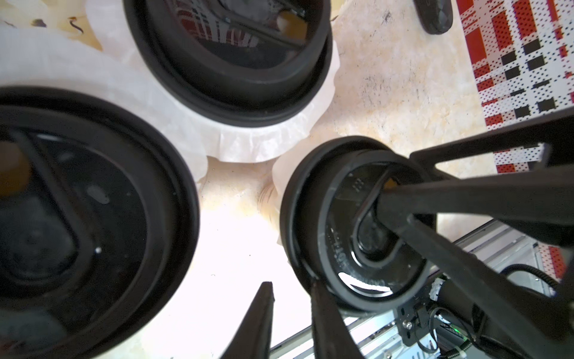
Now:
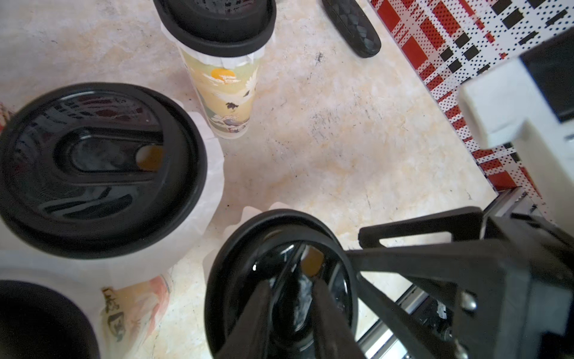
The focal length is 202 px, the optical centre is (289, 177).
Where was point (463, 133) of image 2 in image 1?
hidden
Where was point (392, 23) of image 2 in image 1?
[463, 7]
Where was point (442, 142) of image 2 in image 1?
hidden
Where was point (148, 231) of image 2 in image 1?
[273, 106]
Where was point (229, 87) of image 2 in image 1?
out of view
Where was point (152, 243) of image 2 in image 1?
[274, 120]
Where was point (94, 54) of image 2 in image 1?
out of view
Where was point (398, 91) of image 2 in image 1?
[451, 80]
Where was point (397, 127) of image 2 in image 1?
[441, 117]
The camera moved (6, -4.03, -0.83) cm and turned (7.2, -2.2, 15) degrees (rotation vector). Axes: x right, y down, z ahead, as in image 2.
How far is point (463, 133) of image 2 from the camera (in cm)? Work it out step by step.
Same point in image 1: hidden, so can't triangulate
Depth by eye ≈ 48.7 cm
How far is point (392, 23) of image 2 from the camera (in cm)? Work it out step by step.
Same point in image 1: (463, 7)
Lens distortion: small, but non-square pixels can throw off triangulation
Depth by eye ≈ 52.2 cm
